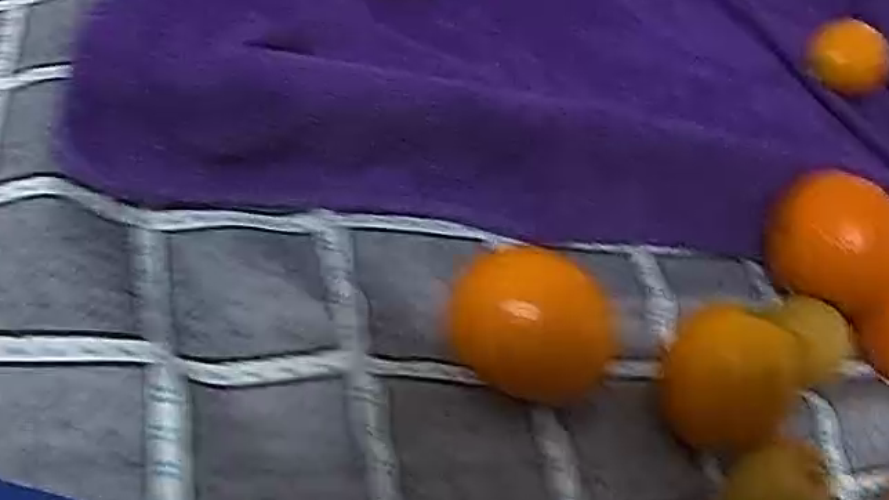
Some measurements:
[INFO] the small orange fruit at pixel column 528, row 311 width across: 1.4 inches
[INFO] the purple towel at pixel column 490, row 130 z distance from camera: 7.4 inches
[INFO] est. distance the purple towel at pixel column 490, row 130 to the small orange fruit at pixel column 528, row 311: 1.8 inches
